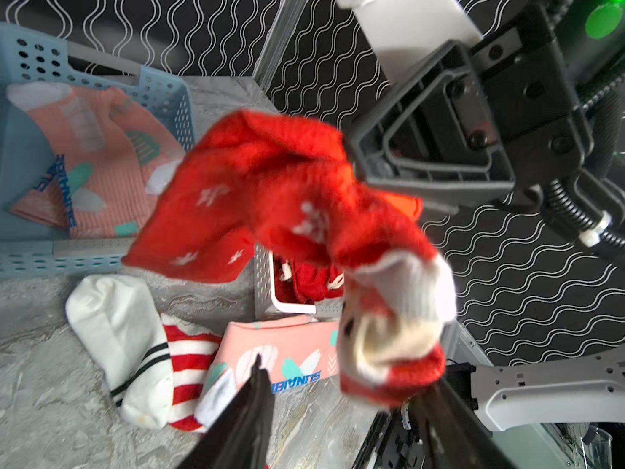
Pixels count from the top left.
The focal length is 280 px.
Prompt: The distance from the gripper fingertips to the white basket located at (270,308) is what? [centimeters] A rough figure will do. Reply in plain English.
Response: It measures 30 centimetres.

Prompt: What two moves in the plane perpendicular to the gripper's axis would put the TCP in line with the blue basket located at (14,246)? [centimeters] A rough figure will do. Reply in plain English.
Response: Go 29 centimetres left and 4 centimetres down.

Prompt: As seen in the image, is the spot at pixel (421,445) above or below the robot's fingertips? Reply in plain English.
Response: In the image, the spot at pixel (421,445) is below the robot's fingertips.

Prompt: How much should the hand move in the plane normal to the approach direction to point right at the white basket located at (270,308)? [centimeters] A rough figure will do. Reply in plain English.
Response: Go 10 centimetres left and 17 centimetres down.

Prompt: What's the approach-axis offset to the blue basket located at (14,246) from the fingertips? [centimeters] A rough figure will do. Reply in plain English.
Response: It's 15 centimetres.

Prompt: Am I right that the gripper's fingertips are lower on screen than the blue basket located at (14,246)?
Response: Yes.

